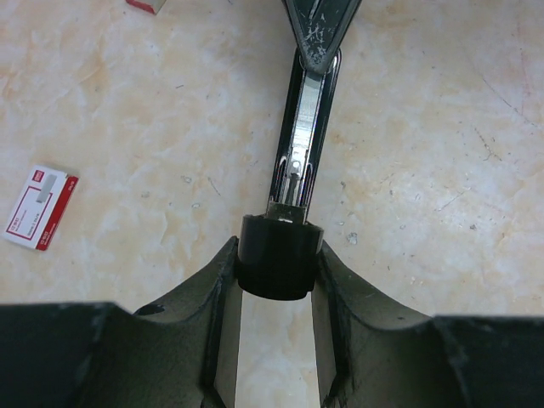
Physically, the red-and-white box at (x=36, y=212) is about 6.8 cm in length.
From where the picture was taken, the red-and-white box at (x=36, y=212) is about 27.8 cm away.
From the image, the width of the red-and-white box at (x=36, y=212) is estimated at 4.1 cm.
